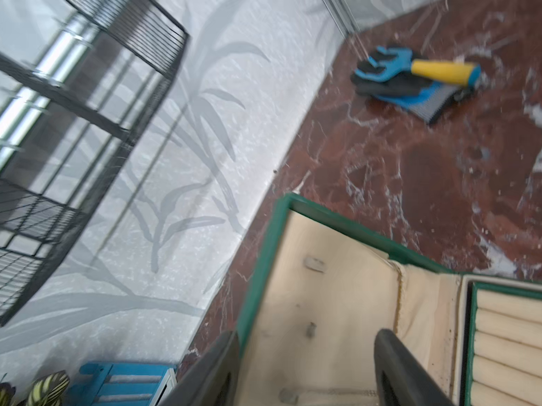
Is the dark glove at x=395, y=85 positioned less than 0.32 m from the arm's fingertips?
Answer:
no
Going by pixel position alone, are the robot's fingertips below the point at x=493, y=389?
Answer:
no
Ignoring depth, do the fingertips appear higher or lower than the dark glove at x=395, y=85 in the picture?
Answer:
lower
